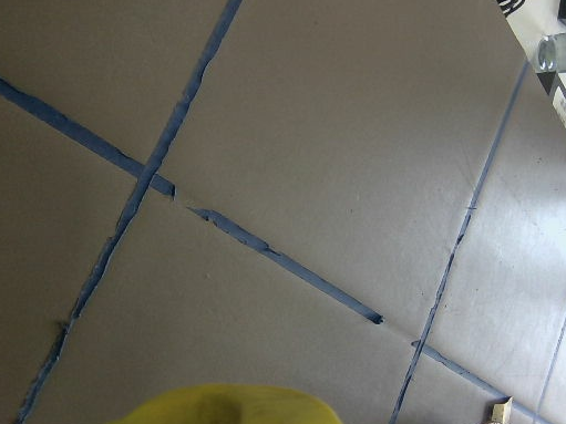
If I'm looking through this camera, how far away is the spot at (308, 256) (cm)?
45.9
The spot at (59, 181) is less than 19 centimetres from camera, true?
No.
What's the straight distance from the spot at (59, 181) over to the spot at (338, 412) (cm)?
35.2
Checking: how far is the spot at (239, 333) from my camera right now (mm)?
415
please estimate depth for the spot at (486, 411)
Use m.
0.727
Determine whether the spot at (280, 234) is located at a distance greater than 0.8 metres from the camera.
No.
